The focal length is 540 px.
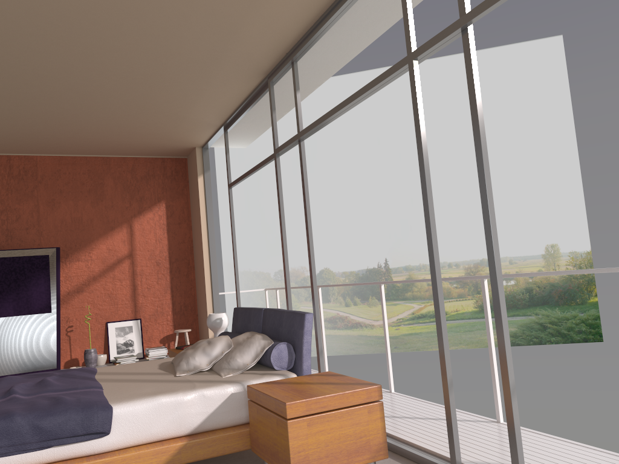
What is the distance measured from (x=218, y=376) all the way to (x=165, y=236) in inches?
179

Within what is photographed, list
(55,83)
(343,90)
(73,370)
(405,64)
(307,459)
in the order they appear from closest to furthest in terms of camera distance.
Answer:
(307,459) < (405,64) < (73,370) < (55,83) < (343,90)

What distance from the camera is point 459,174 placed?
2308cm

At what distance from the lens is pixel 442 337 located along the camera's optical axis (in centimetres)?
297

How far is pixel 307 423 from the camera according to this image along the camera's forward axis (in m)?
2.69

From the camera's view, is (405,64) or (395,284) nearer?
(405,64)

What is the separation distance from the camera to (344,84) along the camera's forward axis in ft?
80.8

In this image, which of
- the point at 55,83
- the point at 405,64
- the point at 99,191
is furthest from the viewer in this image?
the point at 99,191

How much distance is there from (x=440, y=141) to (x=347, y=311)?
854 cm

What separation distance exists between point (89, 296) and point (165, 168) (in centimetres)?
212

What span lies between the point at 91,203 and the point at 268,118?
2867mm

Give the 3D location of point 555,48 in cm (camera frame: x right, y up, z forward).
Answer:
(1027, 769, 2240)

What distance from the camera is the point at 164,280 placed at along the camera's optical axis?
25.4ft

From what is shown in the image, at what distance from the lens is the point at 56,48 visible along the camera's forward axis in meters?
4.26

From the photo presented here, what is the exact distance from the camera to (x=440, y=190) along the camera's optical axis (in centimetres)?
2323

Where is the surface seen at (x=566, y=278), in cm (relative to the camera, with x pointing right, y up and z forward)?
(1041, -190, 2175)

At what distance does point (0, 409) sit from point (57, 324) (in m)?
4.03

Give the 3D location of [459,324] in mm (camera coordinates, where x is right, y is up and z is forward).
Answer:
(6359, -3928, 22692)

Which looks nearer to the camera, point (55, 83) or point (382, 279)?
point (55, 83)

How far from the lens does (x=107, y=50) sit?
14.3 feet

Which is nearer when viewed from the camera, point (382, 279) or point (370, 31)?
point (370, 31)

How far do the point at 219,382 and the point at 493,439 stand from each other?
1.75 metres

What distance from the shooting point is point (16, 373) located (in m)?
6.43
